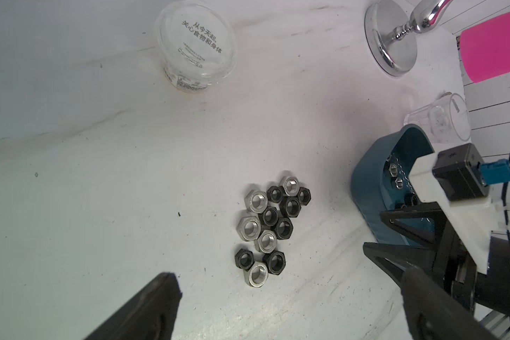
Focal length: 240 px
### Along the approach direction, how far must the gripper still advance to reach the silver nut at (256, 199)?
162 mm

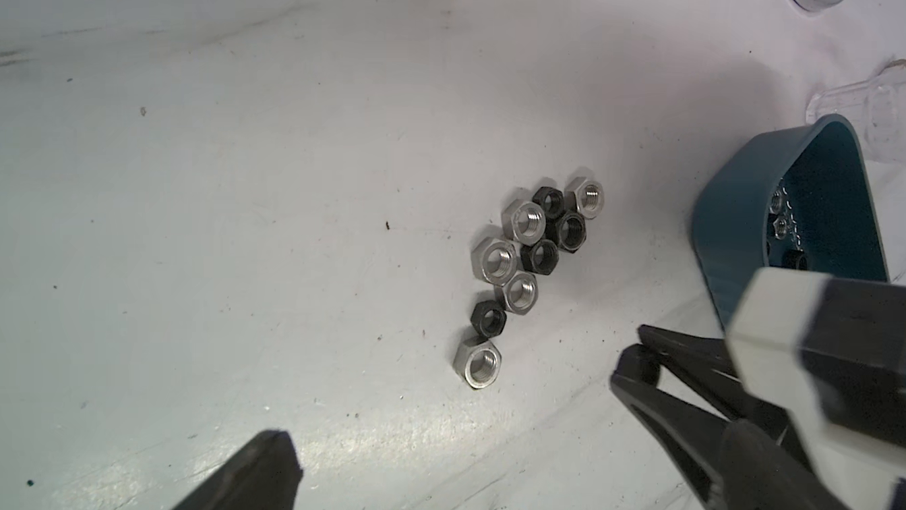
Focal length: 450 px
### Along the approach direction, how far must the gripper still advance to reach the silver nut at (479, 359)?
131 mm

